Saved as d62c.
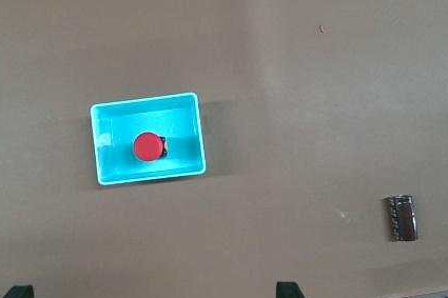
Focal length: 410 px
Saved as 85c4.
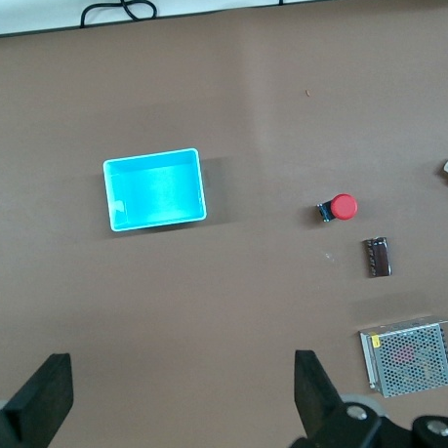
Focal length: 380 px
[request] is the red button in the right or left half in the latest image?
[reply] right
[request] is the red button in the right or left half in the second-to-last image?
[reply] left
